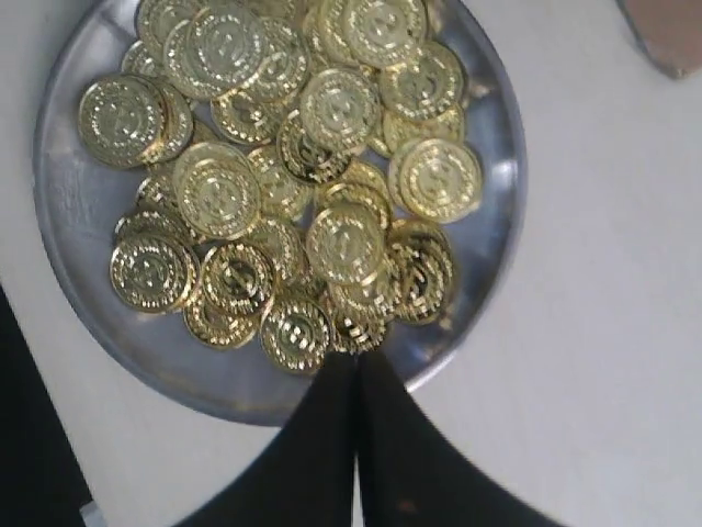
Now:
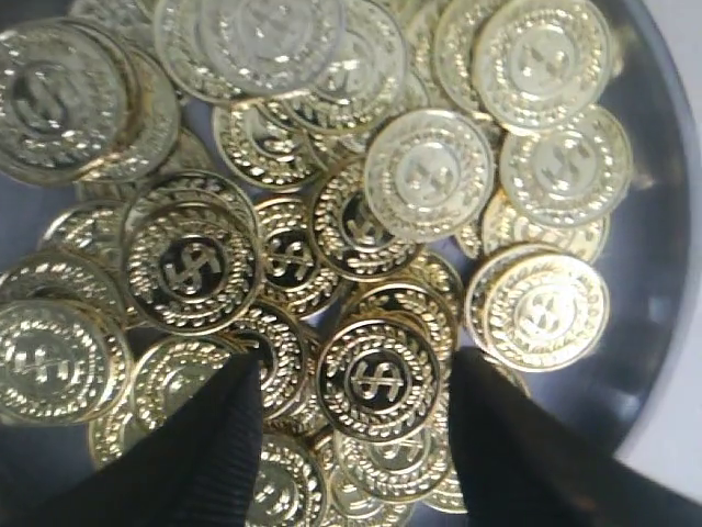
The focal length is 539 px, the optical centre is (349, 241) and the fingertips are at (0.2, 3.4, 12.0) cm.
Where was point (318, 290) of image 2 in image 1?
[296, 199]
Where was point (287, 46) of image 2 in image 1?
[238, 55]
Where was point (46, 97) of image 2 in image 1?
[119, 117]
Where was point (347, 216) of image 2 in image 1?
[300, 148]
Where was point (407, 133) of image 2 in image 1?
[319, 87]
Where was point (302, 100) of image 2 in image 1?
[255, 84]
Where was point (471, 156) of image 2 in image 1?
[360, 92]
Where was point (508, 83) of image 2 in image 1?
[368, 42]
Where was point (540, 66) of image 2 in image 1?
[383, 27]
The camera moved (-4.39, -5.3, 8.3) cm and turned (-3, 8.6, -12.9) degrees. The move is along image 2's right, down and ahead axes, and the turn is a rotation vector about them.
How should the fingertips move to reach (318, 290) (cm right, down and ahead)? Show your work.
Same point in image 1: (296, 199)
Lens distortion: small
With the camera's turn undone = (296, 199) rotated by (3, -8.6, 12.9) degrees = (227, 149)
Shift in y = 149 - 290 = -141 px
Pixels from centre = 149 - 241 = -92 px
Depth = (focal length * move down - pixels from centre * move ahead) / shift = (539 * (-5.3) - (-92) * 8.3) / (-141) = (-2856.7 - (-763.6)) / (-141) = -2093.1 / (-141) = 14.8 cm
Right of the camera = (x - centre x) * depth / focal length = (318 - 349) * 14.8 / 539 = -0.9 cm
Down from the camera = (y - centre y) * depth / focal length = (290 - 241) * 14.8 / 539 = 1.3 cm
Offset = (right, down, depth) - fingertips = (-0.9, 1.3, 14.8) - (0.2, 3.4, 12.0) = (-1.1, -2.1, 2.8) cm
If I closed now, would that point be between the fingertips? no
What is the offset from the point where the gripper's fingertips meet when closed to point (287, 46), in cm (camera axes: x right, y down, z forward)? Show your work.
Same point in image 1: (238, 55)
Lens distortion: small
With the camera's turn undone = (238, 55) rotated by (3, -8.6, 12.9) degrees = (199, -16)
Shift in x = 199 - 287 = -88 px
Pixels from centre = 199 - 349 = -150 px
Depth = (focal length * move right - pixels from centre * move ahead) / shift = (539 * (-4.39) - (-150) * 8.3) / (-88) = (-2366.21 - (-1245)) / (-88) = -1121.21 / (-88) = 12.7 cm
Right of the camera = (x - centre x) * depth / focal length = (287 - 349) * 12.7 / 539 = -1.5 cm
Down from the camera = (y - centre y) * depth / focal length = (46 - 241) * 12.7 / 539 = -4.6 cm
Offset = (right, down, depth) - fingertips = (-1.5, -4.6, 12.7) - (0.2, 3.4, 12.0) = (-1.7, -8.0, 0.7) cm
If I closed now, would that point be between the fingertips? no
